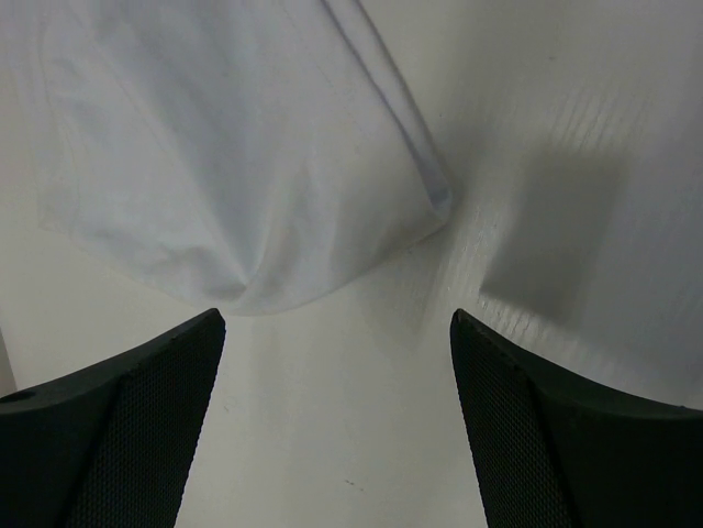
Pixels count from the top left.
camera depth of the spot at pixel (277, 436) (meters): 0.265
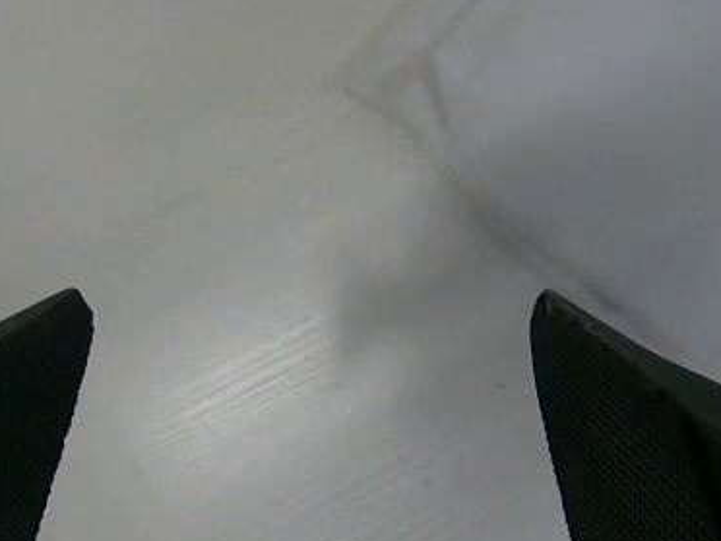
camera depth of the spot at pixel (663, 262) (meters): 0.316
